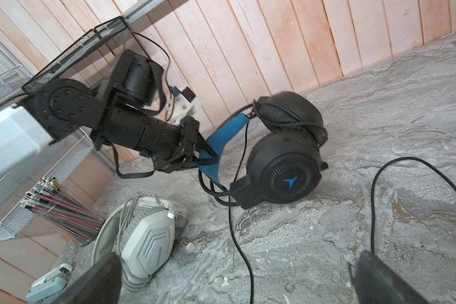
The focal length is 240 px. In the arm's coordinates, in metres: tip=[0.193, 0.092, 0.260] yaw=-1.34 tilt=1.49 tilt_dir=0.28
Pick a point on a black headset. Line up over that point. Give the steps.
Black headset: pixel (284, 174)
Going straight down, the gripper lands: below the picture
Gap right in the picture ≈ 0.001 m
Gap up in the picture ≈ 0.168 m
Picture right, in the arm's axes = (cos(yaw), sin(yaw)) = (cos(-1.34), sin(-1.34)) = (0.229, -0.973)
Picture up, in the arm's axes = (-sin(yaw), cos(yaw)) = (0.973, 0.229)
Move = gap right × picture right + gap up × picture up = 0.001 × (0.229, -0.973) + 0.168 × (0.973, 0.229) = (0.164, 0.037) m
Target = tip + move = (0.193, 0.092) + (0.164, 0.037) = (0.357, 0.129) m
Distance to move = √(0.164² + 0.037²) = 0.168 m
Lined up to begin with (within 0.02 m)? 0.168 ≥ 0.02, so no
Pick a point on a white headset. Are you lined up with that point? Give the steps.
White headset: pixel (149, 244)
Going straight down, the gripper lands: below the picture
Gap right in the picture ≈ -0.263 m
Gap up in the picture ≈ 0.193 m
Picture right, in the arm's axes = (cos(yaw), sin(yaw)) = (cos(-1.34), sin(-1.34)) = (0.229, -0.973)
Picture up, in the arm's axes = (-sin(yaw), cos(yaw)) = (0.973, 0.229)
Move = gap right × picture right + gap up × picture up = -0.263 × (0.229, -0.973) + 0.193 × (0.973, 0.229) = (0.128, 0.300) m
Target = tip + move = (0.193, 0.092) + (0.128, 0.300) = (0.321, 0.392) m
Distance to move = √(0.128² + 0.300²) = 0.326 m
Lined up (within 0.02 m)? 0.326 ≥ 0.02, so no
